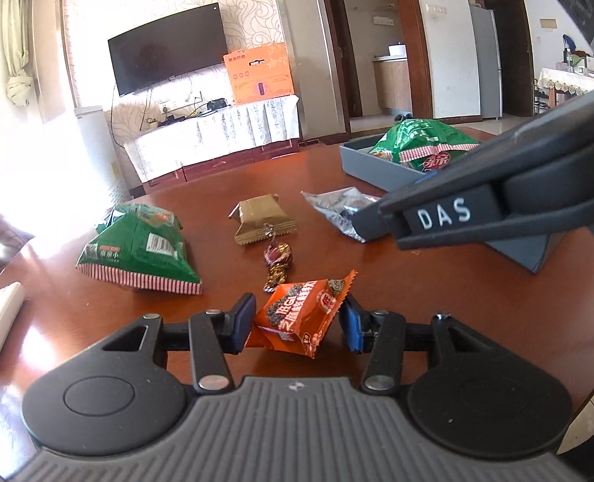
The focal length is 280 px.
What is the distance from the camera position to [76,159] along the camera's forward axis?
1492mm

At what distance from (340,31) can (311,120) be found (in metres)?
2.109

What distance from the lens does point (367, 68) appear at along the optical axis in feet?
11.482

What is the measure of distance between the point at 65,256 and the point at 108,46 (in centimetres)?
250.8

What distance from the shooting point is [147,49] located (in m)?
1.679

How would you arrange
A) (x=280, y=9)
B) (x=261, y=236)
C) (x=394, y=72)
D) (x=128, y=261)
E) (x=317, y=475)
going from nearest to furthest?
(x=317, y=475), (x=128, y=261), (x=261, y=236), (x=280, y=9), (x=394, y=72)

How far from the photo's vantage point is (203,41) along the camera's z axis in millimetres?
1779

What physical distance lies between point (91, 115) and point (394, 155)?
231.9 cm

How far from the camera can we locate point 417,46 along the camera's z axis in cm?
228.9

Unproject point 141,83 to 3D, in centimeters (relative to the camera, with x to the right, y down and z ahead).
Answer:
(-130.7, -132.0, 182.2)

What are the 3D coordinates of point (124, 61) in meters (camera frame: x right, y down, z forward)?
(-1.461, -1.501, 1.667)

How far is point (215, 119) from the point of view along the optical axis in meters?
1.793

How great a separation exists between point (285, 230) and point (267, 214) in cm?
2.5

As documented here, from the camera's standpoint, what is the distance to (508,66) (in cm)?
303.2

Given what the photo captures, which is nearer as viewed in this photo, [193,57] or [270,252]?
[270,252]

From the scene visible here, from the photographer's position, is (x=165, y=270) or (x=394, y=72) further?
(x=394, y=72)

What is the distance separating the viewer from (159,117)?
209.0 cm

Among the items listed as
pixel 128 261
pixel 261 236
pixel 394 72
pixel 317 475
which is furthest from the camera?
pixel 394 72

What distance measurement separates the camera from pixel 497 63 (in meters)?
2.569

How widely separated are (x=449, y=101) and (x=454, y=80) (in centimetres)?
27.8

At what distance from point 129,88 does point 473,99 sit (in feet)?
12.402

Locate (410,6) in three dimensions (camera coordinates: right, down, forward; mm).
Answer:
(1219, -2515, 2028)

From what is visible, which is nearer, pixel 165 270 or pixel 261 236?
pixel 165 270
